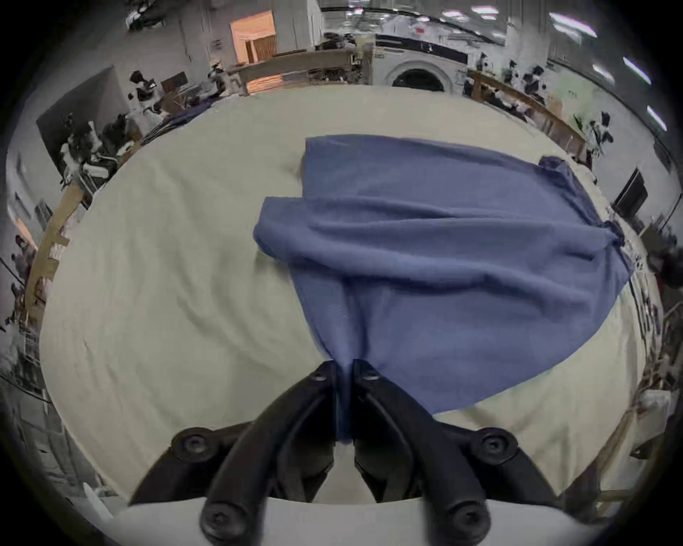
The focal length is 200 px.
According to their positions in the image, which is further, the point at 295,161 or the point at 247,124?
the point at 247,124

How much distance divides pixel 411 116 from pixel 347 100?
0.583 ft

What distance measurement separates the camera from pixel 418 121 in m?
0.297

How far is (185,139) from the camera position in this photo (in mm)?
329

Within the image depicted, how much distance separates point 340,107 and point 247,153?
0.806 feet

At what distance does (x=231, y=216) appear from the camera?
0.561 ft

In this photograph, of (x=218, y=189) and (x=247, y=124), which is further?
(x=247, y=124)

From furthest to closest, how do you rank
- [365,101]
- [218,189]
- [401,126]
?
[365,101] → [401,126] → [218,189]

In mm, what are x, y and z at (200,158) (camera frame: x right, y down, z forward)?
(-236, -193, 248)

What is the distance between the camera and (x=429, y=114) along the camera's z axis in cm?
33.3

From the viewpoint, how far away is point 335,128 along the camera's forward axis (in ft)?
0.874

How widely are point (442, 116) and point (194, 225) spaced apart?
51.5 cm

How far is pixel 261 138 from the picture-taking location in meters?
0.261

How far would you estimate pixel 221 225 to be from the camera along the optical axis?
0.166 m

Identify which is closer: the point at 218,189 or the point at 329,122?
the point at 218,189

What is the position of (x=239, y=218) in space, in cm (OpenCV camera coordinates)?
(-9.5, -5.1, 17.0)

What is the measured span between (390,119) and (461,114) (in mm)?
283

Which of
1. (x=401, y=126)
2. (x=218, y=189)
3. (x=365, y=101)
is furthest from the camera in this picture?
(x=365, y=101)

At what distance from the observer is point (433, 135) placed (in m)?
0.264

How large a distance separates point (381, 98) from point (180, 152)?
0.496 metres

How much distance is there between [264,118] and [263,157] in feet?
0.681

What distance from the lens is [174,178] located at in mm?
224

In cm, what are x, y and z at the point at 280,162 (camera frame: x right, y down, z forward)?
(-7.4, -13.4, 21.4)
